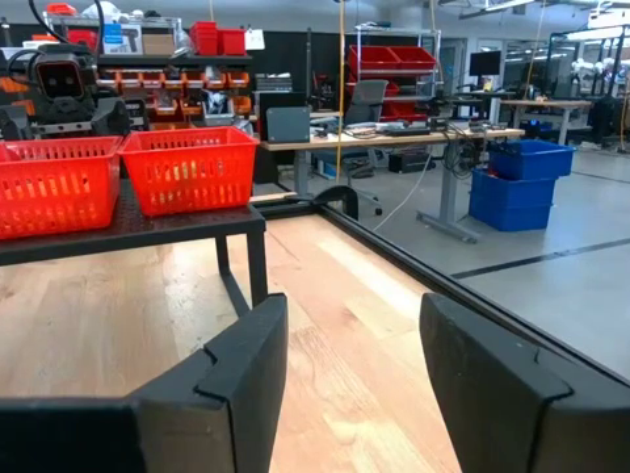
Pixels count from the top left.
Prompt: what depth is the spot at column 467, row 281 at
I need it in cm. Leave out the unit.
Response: 242.6

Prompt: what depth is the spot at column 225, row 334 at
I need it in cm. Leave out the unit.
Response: 8.0

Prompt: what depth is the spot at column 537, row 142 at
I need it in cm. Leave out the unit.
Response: 323.8

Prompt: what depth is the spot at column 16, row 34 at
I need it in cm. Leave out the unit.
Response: 352.3

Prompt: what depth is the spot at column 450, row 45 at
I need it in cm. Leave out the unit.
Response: 506.5

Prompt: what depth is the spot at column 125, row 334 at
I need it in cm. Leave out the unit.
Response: 43.3

